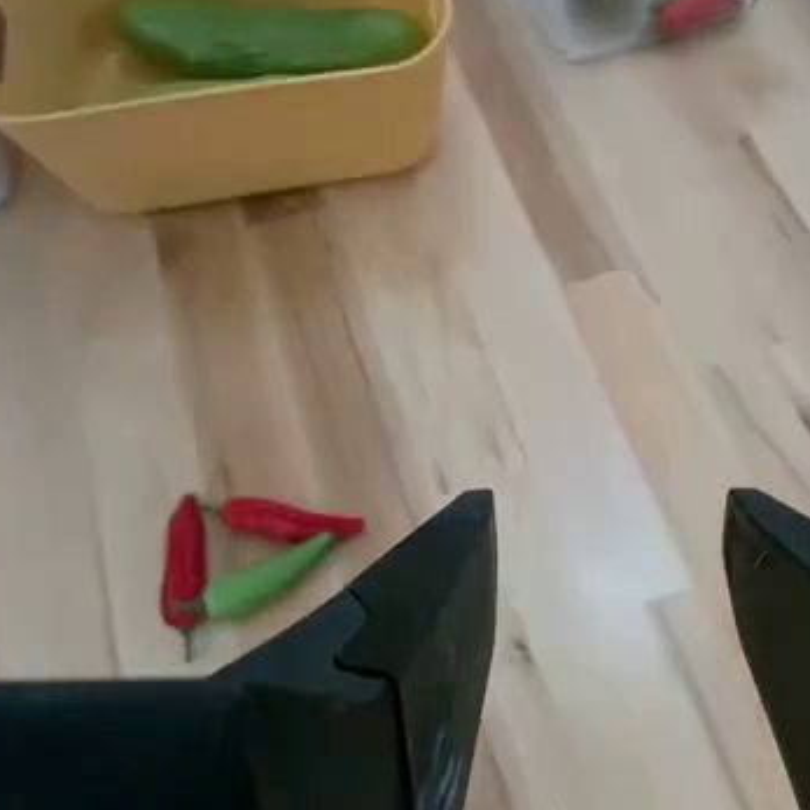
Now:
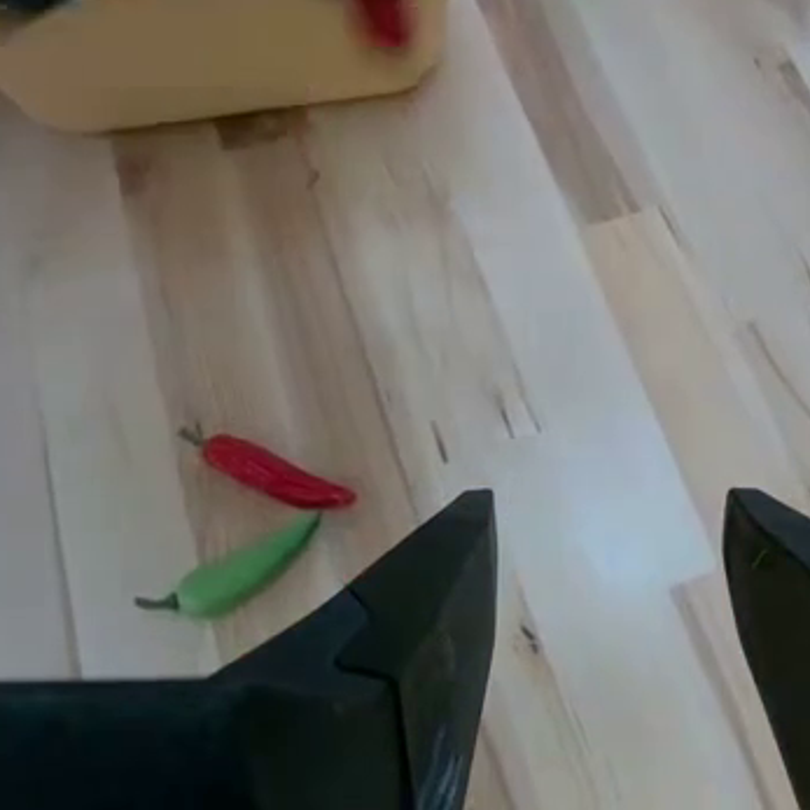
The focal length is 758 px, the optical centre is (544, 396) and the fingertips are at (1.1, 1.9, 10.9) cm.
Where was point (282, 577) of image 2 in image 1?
[297, 595]
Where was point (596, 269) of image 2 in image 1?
[577, 322]
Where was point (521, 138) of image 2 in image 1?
[509, 209]
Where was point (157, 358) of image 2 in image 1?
[189, 409]
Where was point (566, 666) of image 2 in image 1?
[555, 676]
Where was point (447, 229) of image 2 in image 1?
[444, 291]
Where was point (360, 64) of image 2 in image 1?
[368, 149]
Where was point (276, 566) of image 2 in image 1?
[291, 582]
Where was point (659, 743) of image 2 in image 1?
[642, 747]
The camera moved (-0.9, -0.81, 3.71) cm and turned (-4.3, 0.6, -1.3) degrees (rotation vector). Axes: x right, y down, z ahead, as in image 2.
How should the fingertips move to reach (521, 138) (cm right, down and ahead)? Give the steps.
In image 1: (509, 209)
Lens distortion: small
With the camera's turn undone = (509, 209) rotated by (4.3, -0.6, 1.3) degrees = (505, 146)
Disparity in x = 505 − 521 = -16 px
Pixels from centre = 505 − 544 = -39 px
Depth = (focal length × move right − pixels from centre × move ahead) ÷ disparity = (758 × (-0.9) − (-39) × 3.71) ÷ (-16) = (-682.2 − (-144.69)) ÷ (-16) = -537.51 ÷ (-16) = 33.6 cm
Right of the camera = (x − centre x) × depth ÷ focal length = (521 − 544) × 33.6 ÷ 758 = -1.0 cm
Down from the camera = (y − centre y) × depth ÷ focal length = (138 − 396) × 33.6 ÷ 758 = -11.4 cm
From the fingertips = (right, down, depth) − fingertips = (-1.0, -11.4, 33.6) − (1.1, 1.9, 10.9) = (-2.1, -13.3, 22.7) cm
Between the fingers? no
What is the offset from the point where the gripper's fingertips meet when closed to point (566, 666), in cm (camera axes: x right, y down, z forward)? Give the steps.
In image 1: (555, 676)
Lens distortion: small
With the camera's turn undone = (555, 676) rotated by (4.3, -0.6, 1.3) degrees = (541, 613)
Disparity in y = 613 − 666 = -53 px
Pixels from centre = 613 − 396 = 217 px
Depth = (focal length × move down − pixels from centre × move ahead) ÷ disparity = (758 × (-0.81) − 217 × 3.71) ÷ (-53) = (-613.98 − 805.07) ÷ (-53) = -1419.05 ÷ (-53) = 26.8 cm
Right of the camera = (x − centre x) × depth ÷ focal length = (566 − 544) × 26.8 ÷ 758 = 0.8 cm
Down from the camera = (y − centre y) × depth ÷ focal length = (666 − 396) × 26.8 ÷ 758 = 9.5 cm
From the fingertips = (right, down, depth) − fingertips = (0.8, 9.5, 26.8) − (1.1, 1.9, 10.9) = (-0.3, 7.6, 15.9) cm
Between the fingers? no
